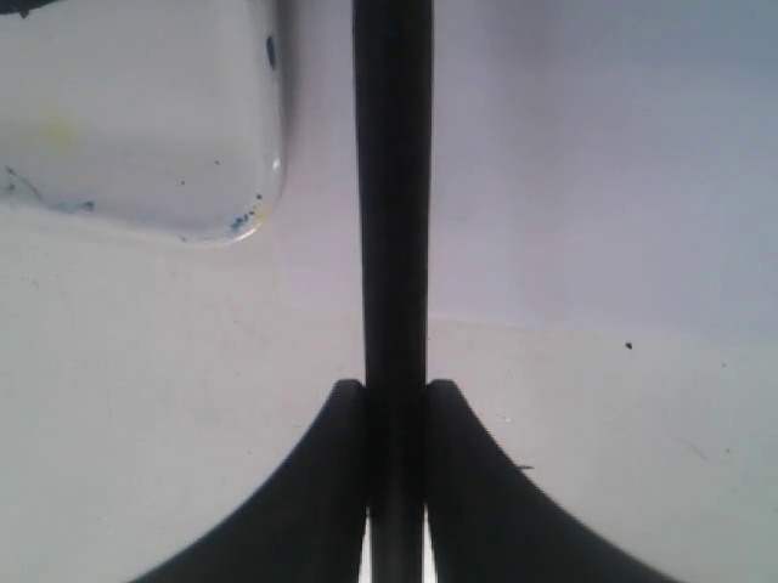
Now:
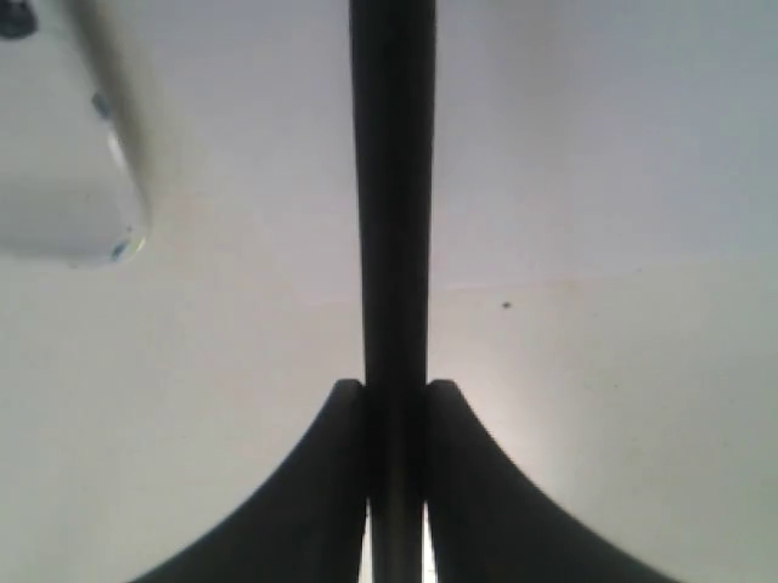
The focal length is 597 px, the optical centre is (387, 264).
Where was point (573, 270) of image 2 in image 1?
[719, 297]
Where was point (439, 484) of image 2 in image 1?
on the gripper
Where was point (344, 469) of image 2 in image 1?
on the gripper
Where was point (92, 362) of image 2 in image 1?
[158, 356]
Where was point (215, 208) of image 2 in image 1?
[341, 194]
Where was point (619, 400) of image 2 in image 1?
[737, 456]
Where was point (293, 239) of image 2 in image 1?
hidden
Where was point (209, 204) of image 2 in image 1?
[336, 189]
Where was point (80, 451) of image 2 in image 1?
[113, 459]
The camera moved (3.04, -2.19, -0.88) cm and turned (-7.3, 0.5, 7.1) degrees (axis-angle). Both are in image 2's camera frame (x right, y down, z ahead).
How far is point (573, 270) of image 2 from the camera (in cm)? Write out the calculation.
Same point in image 1: (719, 297)
Lens distortion: small
With the camera's turn undone = (719, 297) rotated by (7.3, -0.5, -7.1) degrees = (711, 180)
Disparity in x = 711 − 573 = 138 px
Pixels from centre = 711 − 387 = 324 px
Depth = (focal length × move right − pixels from centre × move ahead) / disparity = (597 × 3.04 − 324 × (-0.88)) / 138 = (1814.88 − (-285.12)) / 138 = 2100 / 138 = 15.2 cm
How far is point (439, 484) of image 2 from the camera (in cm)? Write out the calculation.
Same point in image 1: it moves with the camera, so can't triangulate
Depth ≈ 9.2 cm
